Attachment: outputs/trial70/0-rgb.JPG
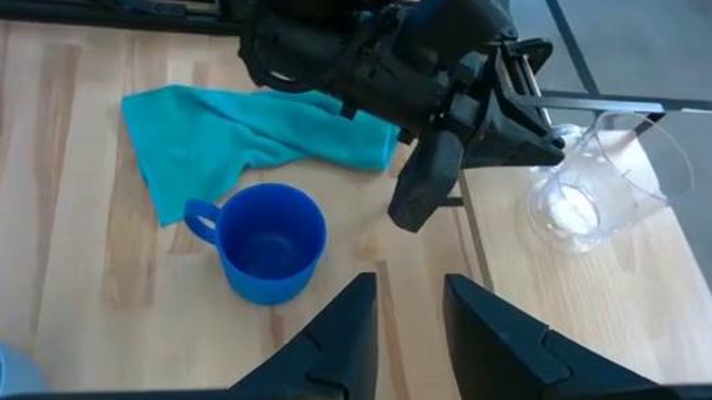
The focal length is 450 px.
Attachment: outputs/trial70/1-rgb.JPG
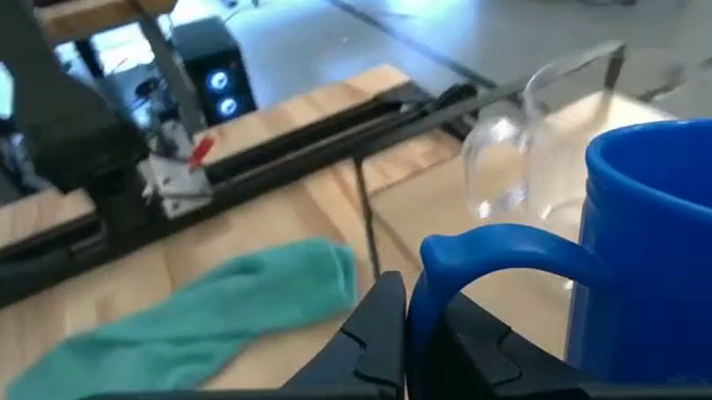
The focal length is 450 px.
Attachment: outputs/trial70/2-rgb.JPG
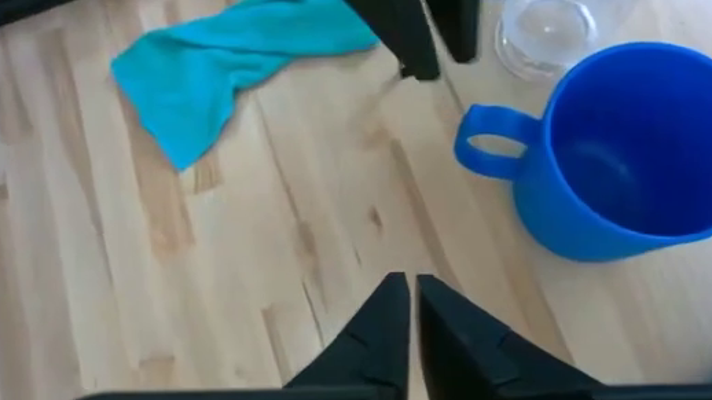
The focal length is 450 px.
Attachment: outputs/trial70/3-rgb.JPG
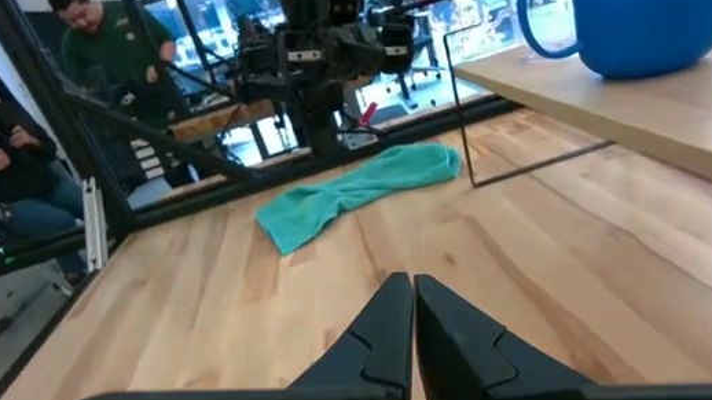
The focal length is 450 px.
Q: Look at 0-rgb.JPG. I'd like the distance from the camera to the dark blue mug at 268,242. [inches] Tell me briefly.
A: The dark blue mug at 268,242 sits about 17.0 inches away.
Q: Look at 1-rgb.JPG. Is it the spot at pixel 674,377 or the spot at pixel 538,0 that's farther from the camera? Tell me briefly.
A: It would be the spot at pixel 538,0.
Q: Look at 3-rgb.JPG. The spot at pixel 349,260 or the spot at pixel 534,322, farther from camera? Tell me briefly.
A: The spot at pixel 349,260 lies farther out.
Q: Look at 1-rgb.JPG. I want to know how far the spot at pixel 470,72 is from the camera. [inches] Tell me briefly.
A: Its depth is about 96.5 inches.
